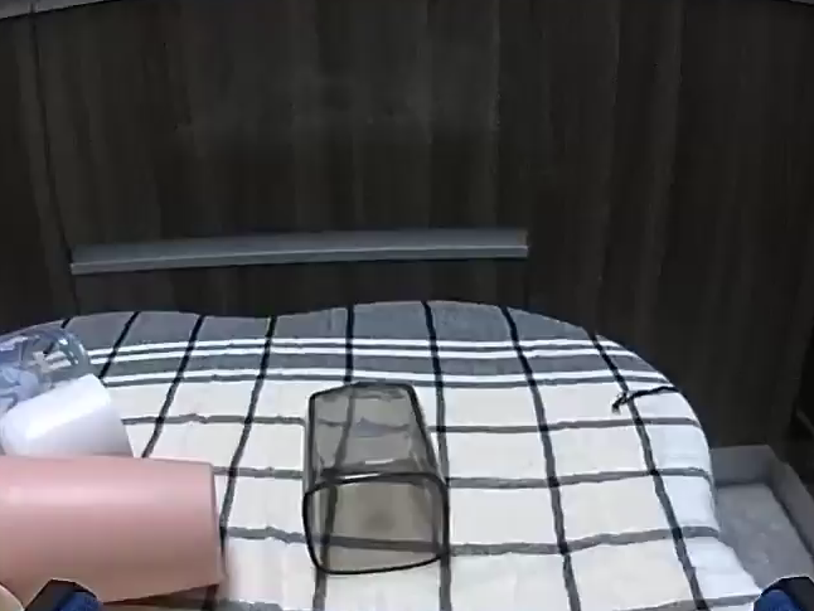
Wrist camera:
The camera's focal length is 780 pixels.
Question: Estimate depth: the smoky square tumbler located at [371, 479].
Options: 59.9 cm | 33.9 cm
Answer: 33.9 cm

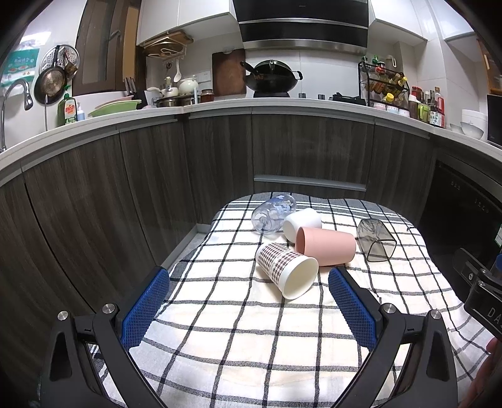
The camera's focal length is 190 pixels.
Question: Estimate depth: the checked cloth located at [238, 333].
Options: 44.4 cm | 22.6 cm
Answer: 22.6 cm

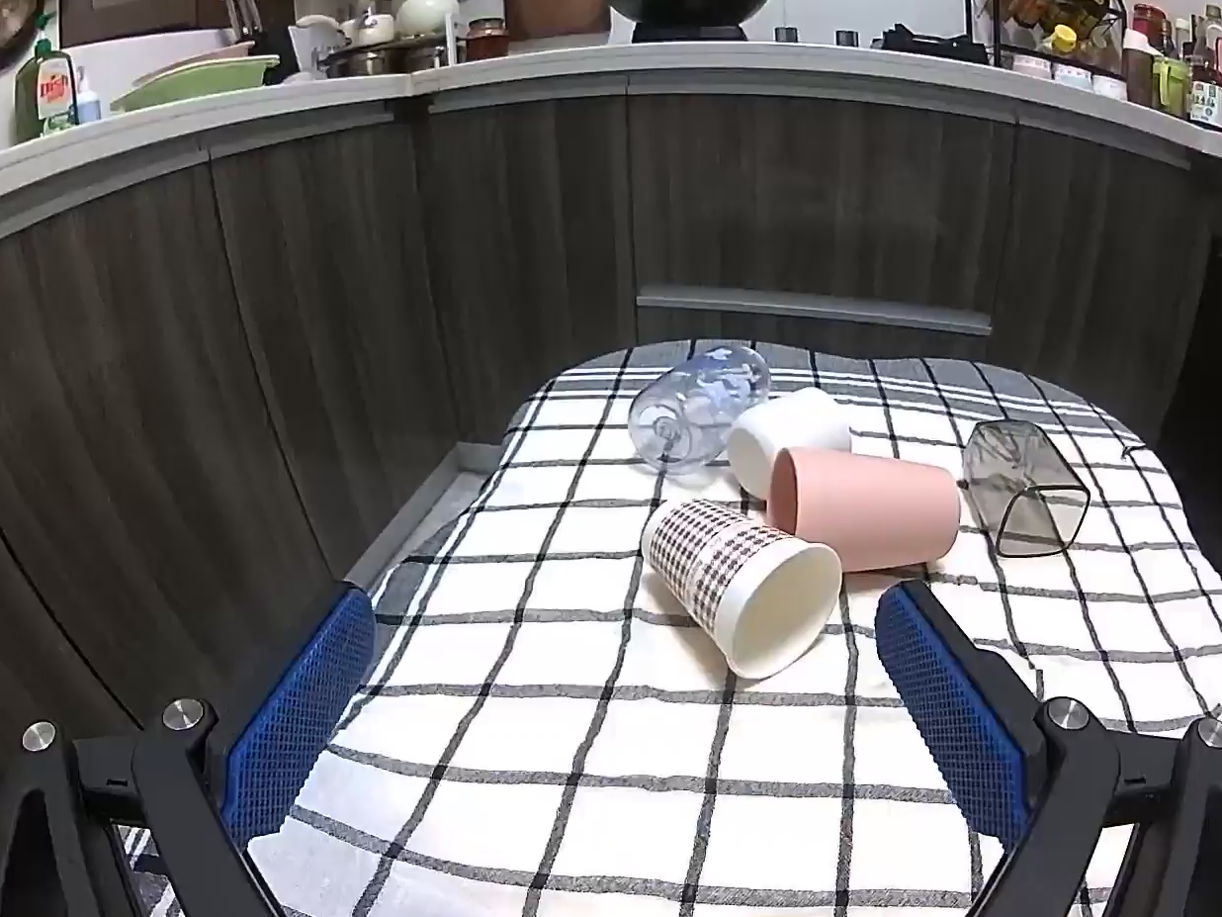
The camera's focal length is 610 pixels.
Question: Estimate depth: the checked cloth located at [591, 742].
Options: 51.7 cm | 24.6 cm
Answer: 24.6 cm

